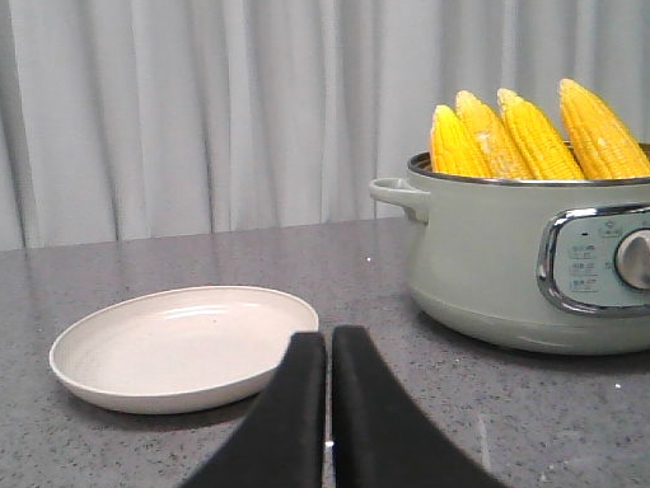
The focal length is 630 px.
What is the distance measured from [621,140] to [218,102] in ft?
1.73

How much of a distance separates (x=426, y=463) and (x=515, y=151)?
0.53 metres

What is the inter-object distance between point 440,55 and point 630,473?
2.174 ft

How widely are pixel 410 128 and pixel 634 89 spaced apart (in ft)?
1.20

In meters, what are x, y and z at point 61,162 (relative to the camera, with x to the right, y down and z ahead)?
(-0.346, -0.108, 0.833)

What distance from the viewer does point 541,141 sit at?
574mm

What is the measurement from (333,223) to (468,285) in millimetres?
476

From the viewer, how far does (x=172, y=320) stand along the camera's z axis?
0.54m

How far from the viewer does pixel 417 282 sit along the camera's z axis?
0.51 metres

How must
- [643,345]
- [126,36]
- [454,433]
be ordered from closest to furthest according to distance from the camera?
[454,433] < [643,345] < [126,36]

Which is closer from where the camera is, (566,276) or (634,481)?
(634,481)

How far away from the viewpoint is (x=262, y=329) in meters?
0.52

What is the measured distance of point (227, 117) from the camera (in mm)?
869

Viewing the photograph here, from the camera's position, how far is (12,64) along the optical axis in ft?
2.63

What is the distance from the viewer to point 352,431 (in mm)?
86

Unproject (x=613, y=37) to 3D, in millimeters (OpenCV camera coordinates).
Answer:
(434, -311, 946)

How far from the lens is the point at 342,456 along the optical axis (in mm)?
98

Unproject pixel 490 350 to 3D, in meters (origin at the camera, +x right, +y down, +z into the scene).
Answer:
(0.125, 0.080, 0.486)

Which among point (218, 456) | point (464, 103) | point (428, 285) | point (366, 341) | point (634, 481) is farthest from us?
point (464, 103)

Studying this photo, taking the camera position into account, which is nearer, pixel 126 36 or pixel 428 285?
pixel 428 285

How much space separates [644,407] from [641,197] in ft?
0.43

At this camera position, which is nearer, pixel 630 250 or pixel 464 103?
pixel 630 250

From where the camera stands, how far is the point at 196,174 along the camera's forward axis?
0.87m
